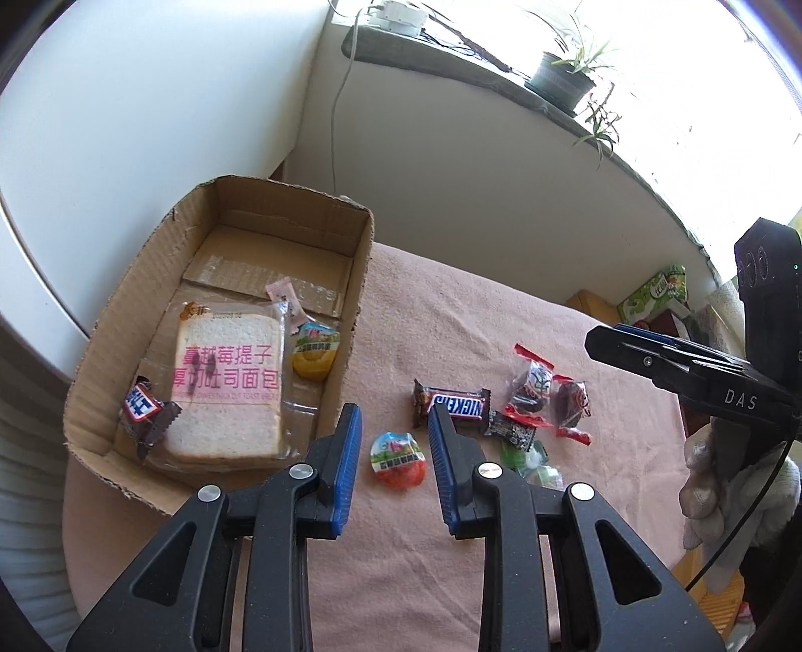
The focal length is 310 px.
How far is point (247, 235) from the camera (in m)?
0.27
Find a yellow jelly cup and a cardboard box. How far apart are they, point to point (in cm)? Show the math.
Yellow jelly cup: at (315, 357), depth ~ 22.0 cm
Cardboard box: at (359, 280), depth ~ 23.1 cm
Offset across the image ~ 6.5 cm
Depth offset = 23.1 - 22.0 = 1.1 cm
Distance = sqrt(offset across the image**2 + depth offset**2) = sqrt(6.5**2 + 1.1**2) = 6.6 cm
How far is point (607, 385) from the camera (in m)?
0.34
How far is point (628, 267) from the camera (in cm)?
77.8
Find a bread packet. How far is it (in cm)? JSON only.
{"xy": [225, 391], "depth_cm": 16.5}
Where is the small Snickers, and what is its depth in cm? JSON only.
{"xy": [143, 403], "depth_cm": 13.2}
